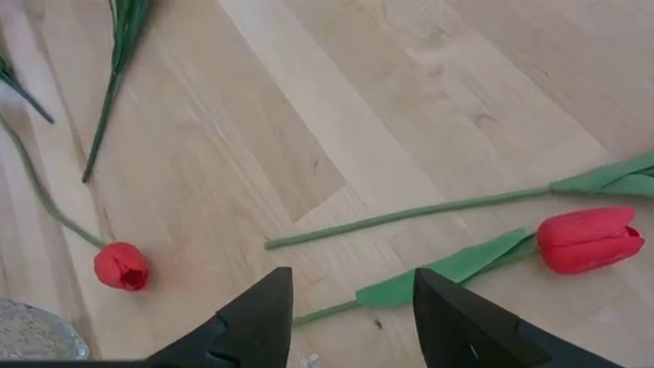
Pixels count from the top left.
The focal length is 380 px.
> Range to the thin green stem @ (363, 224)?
26.6 cm
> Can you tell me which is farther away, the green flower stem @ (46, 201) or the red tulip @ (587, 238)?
The green flower stem
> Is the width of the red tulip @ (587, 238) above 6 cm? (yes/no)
No
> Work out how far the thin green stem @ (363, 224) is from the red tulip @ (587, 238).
12.9 cm
